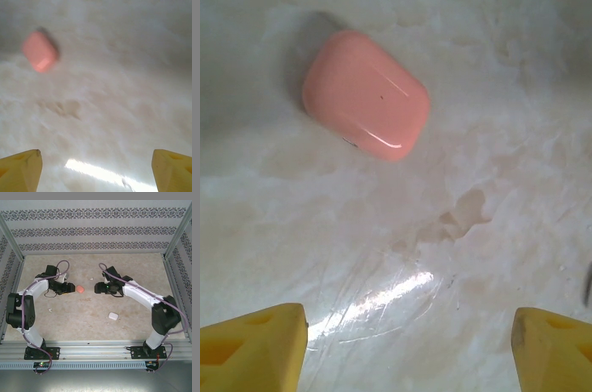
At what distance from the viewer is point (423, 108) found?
0.546 ft

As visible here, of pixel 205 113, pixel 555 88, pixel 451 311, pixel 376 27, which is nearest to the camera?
pixel 205 113

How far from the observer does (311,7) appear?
0.496 ft

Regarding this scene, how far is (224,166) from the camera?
0.140m

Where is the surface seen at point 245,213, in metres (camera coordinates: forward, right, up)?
(0.146, -0.065, -0.008)

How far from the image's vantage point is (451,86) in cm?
19.8

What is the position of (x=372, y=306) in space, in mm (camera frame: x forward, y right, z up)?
(185, -13, -61)

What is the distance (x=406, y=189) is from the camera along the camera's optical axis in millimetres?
188

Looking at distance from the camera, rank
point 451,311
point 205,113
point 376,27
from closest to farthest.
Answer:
point 205,113 < point 376,27 < point 451,311

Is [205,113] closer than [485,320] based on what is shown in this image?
Yes

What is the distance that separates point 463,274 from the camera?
0.721 ft

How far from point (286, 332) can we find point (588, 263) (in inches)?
12.10

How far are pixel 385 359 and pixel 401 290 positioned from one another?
0.135 ft

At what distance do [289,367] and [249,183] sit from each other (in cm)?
8.7

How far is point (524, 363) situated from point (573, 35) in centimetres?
26.4

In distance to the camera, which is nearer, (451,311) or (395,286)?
(395,286)

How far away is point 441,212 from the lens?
20.4cm

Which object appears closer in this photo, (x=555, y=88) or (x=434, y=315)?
(x=434, y=315)

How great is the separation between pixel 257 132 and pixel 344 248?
0.227 feet

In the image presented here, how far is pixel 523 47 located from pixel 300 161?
173mm

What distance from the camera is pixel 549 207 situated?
0.262 metres

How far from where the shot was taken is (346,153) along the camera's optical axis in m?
0.167

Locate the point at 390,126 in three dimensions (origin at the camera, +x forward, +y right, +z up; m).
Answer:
(0.158, -0.002, 0.032)
